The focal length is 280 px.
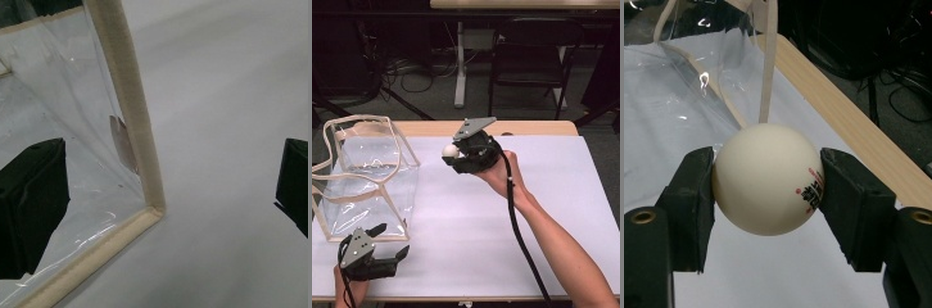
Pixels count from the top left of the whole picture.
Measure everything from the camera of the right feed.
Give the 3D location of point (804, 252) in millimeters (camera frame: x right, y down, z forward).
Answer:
(26, 100, 289)

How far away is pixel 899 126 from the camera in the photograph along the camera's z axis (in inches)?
57.75

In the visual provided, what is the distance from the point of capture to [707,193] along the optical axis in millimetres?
83

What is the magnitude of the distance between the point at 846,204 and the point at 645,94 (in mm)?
359

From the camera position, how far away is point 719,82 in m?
0.409

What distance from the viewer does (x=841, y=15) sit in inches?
58.29

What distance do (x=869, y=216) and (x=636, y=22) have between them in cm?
40.4

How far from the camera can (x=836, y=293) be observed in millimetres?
273

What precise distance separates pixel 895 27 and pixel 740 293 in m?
1.698

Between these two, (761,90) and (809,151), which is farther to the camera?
(761,90)

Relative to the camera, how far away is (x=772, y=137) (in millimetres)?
89

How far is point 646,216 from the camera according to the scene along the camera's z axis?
0.217 ft

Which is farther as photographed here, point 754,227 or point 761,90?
point 761,90

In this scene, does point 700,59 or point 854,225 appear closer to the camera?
point 854,225

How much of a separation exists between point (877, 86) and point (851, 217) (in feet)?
5.550

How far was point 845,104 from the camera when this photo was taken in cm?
48.5

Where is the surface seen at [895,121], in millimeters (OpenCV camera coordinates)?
(587, -166, 1488)

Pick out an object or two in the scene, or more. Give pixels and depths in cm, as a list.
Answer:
- ball (768, 177): 8.1 cm
